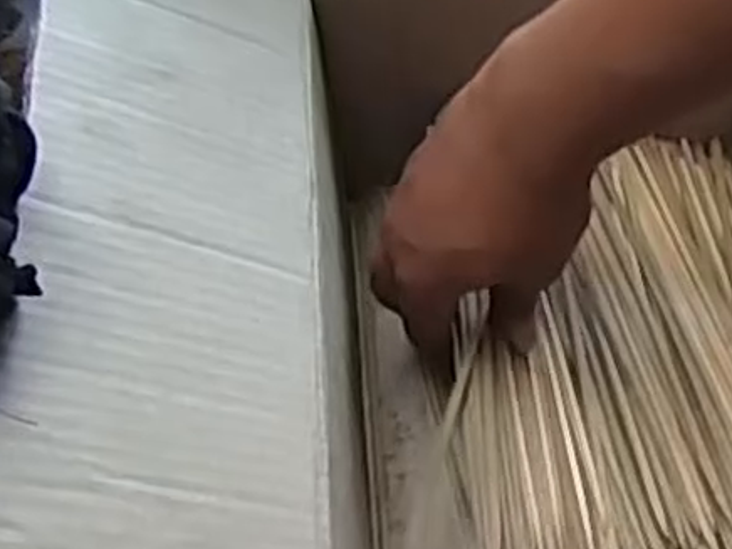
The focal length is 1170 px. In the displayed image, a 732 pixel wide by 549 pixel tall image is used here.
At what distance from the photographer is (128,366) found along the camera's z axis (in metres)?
0.361

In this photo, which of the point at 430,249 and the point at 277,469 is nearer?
the point at 277,469

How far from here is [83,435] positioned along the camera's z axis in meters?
0.341

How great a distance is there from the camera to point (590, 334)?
0.522 m

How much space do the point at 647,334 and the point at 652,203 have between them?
0.071 meters

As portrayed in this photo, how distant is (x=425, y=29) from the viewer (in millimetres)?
535

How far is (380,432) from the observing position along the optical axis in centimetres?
54.1

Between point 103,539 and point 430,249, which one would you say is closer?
point 103,539

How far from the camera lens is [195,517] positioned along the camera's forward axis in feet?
1.132

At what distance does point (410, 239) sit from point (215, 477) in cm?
13.6

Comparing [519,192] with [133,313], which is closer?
[133,313]

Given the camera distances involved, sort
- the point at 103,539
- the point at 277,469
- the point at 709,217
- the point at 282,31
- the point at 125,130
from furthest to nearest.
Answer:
the point at 709,217 > the point at 282,31 > the point at 125,130 > the point at 277,469 > the point at 103,539

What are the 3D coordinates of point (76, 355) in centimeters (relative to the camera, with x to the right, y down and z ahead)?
(-8.5, 2.4, 35.4)

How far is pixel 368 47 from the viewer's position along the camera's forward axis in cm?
54.2

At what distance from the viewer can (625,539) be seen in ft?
1.533

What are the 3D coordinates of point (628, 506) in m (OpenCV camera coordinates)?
(0.109, 0.096, 0.475)

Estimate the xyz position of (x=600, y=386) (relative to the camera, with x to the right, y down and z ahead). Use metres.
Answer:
(0.103, 0.050, 0.509)

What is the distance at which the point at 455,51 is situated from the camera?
547mm

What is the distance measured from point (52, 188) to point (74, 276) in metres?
0.032

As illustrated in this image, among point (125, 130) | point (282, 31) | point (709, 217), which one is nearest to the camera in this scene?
point (125, 130)

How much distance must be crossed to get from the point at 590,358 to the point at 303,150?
0.538 ft

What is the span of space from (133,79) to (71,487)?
0.158 metres

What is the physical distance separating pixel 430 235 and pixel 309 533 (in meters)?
0.133
